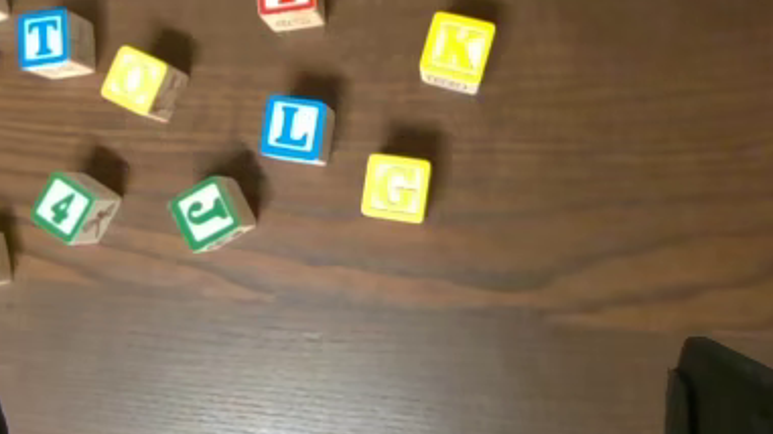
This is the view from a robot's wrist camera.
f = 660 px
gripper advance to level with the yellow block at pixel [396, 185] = 21.5 cm
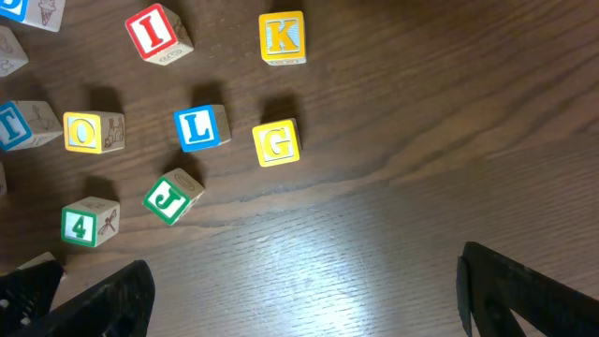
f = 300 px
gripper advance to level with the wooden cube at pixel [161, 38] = 15.7 cm
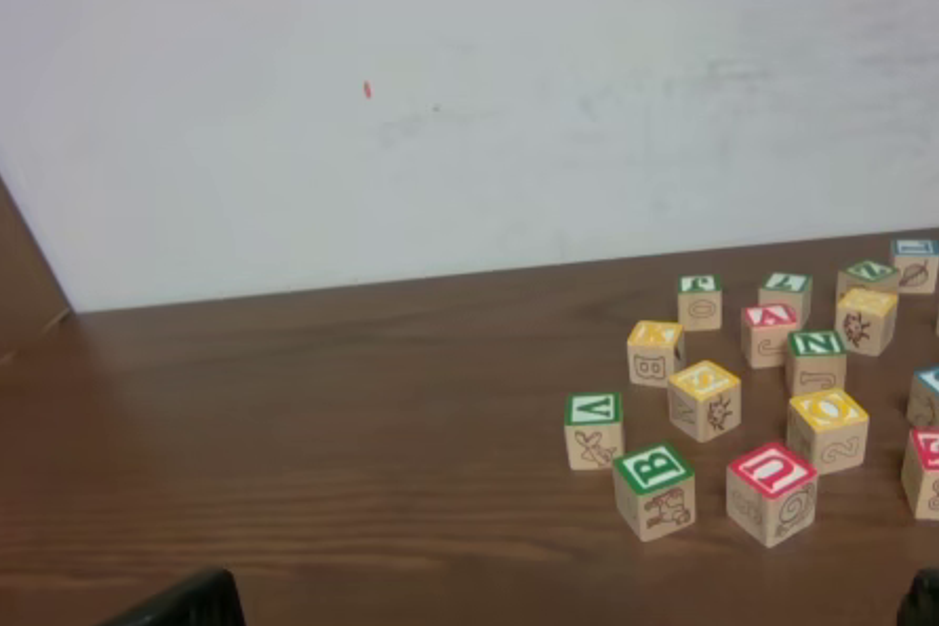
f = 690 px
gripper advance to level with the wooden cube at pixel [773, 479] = 18.3 cm
